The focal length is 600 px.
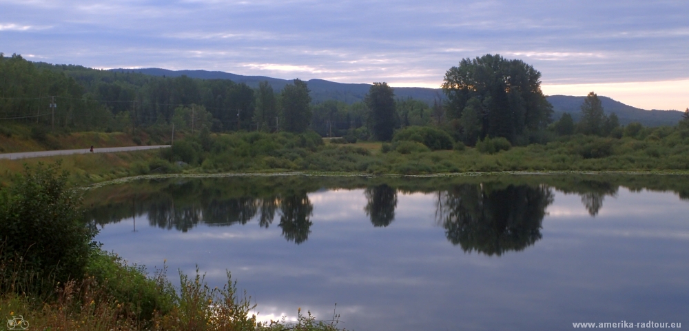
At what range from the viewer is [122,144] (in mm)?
51406

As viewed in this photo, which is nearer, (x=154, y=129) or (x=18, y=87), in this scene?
(x=18, y=87)

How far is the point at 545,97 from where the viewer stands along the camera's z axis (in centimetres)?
6431

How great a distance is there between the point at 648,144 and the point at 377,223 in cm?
3582

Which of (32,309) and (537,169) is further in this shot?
(537,169)

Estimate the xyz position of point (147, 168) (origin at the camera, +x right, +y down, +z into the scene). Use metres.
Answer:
(-12.13, 0.19, 36.81)

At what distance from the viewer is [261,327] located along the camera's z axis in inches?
318

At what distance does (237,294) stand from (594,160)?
125ft

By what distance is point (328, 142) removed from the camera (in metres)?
64.9

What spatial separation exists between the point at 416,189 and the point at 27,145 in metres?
27.0

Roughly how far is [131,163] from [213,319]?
3275 centimetres

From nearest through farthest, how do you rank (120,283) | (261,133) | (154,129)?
1. (120,283)
2. (261,133)
3. (154,129)

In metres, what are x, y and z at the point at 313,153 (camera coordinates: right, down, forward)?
(-2.35, -0.92, 45.81)

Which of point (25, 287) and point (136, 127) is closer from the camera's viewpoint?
point (25, 287)

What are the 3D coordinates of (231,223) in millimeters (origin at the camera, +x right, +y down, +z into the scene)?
(-3653, 1888, 19422)

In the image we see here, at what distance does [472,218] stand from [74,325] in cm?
1626

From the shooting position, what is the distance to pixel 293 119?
7088 centimetres

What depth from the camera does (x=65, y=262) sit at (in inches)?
315

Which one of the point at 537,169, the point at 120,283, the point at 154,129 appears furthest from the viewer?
the point at 154,129

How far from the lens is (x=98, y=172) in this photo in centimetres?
3206

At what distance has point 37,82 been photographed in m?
50.2

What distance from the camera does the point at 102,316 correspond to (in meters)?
5.83

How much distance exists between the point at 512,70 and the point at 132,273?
54343 millimetres
